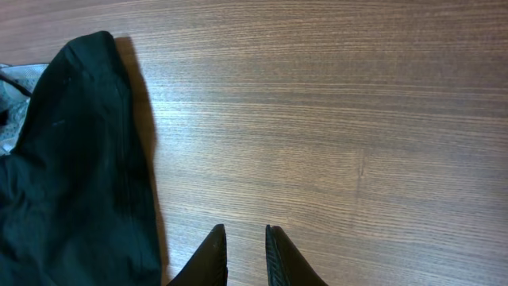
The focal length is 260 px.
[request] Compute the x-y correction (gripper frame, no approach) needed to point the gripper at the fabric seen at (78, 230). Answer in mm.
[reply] 258 left, 204 down
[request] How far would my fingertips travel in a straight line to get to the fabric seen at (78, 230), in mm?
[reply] 393
